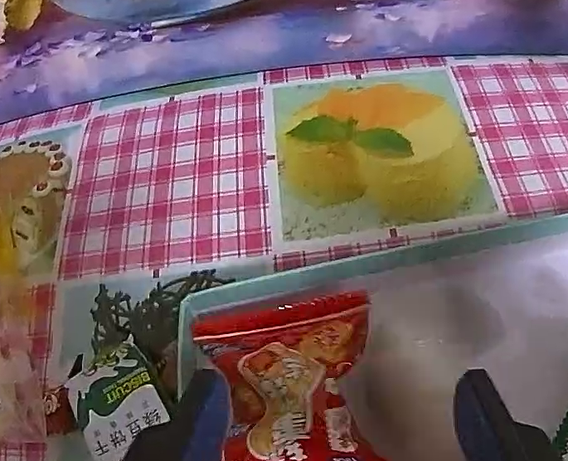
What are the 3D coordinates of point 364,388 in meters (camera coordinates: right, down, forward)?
(0.034, 0.068, 0.211)

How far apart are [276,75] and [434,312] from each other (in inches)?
7.39

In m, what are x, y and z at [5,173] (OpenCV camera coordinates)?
(-0.195, -0.041, 0.316)

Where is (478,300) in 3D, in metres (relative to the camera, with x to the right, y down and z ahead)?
(0.090, 0.033, 0.223)

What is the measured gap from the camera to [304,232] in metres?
0.259

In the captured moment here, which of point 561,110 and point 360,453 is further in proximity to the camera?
point 561,110

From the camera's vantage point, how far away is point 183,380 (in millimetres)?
195

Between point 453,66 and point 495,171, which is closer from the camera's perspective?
point 495,171

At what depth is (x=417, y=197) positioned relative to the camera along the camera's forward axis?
0.260m

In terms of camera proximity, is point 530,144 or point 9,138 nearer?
point 530,144

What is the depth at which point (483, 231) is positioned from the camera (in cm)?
21.3

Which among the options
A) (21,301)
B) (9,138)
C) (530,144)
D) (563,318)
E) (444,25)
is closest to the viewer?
(563,318)

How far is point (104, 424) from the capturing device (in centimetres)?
19.5

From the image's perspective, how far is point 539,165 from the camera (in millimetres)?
261

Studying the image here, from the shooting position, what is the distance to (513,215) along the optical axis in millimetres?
246

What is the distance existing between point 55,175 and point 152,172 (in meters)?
0.072

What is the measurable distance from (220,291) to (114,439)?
7.9cm

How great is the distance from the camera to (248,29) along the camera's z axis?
0.997 ft

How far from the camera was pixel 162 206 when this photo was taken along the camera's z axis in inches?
11.00

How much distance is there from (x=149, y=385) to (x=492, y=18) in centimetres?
29.4

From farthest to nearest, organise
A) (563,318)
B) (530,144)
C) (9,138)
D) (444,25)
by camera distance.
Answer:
1. (9,138)
2. (444,25)
3. (530,144)
4. (563,318)

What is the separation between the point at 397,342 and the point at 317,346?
0.165ft

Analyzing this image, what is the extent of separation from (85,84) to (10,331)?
18.1cm
